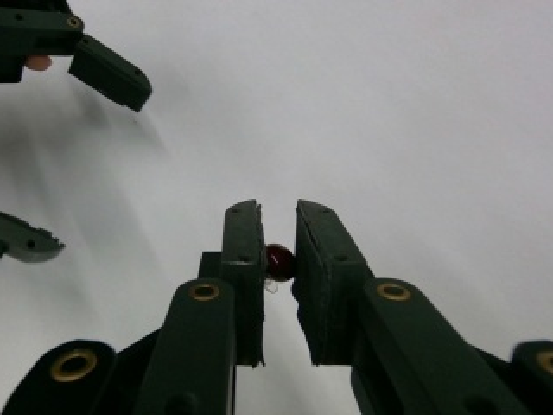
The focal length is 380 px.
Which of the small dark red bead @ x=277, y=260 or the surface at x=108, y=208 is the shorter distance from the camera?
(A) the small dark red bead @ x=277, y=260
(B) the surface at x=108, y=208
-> A
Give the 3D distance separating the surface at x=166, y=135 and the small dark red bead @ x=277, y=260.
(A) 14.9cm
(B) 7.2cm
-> A
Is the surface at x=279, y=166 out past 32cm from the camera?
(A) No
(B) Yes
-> A
